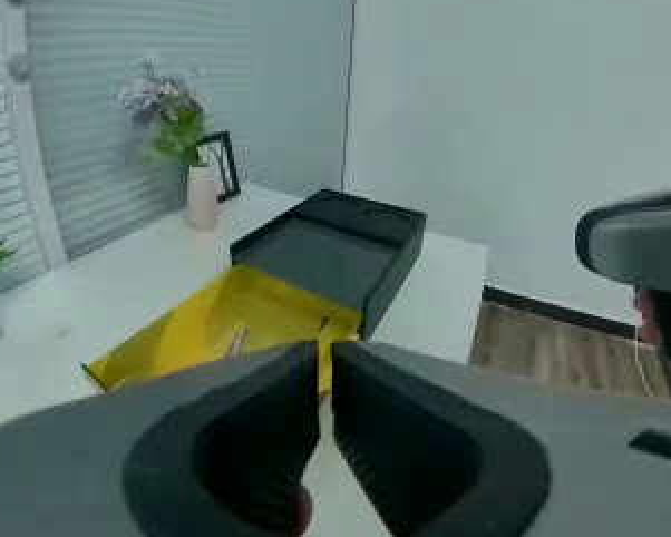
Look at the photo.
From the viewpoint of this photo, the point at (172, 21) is 48.0 centimetres away.
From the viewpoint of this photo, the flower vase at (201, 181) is 56.5 centimetres away.
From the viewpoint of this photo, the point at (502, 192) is 119.7 centimetres away.
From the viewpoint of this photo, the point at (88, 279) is 46.7 centimetres away.
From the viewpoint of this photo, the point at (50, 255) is 45.9 centimetres away.
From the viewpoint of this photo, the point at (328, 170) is 124.4 centimetres away.
